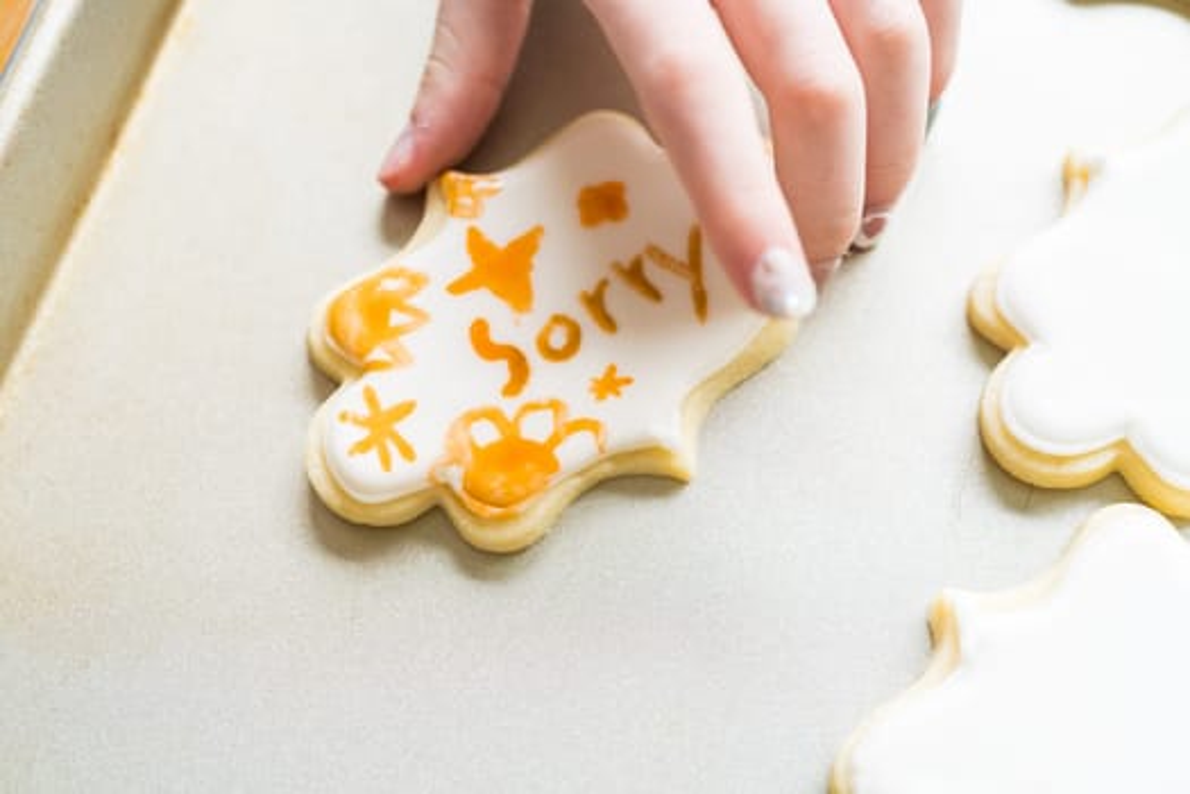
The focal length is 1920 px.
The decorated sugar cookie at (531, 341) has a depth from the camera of 328 millimeters.
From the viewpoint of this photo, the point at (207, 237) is 347 millimeters away.
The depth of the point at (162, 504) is 328 millimeters.
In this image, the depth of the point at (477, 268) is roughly 333 millimeters.
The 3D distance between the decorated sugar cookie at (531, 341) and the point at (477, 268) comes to 16 millimeters.
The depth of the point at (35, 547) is 325 millimeters.
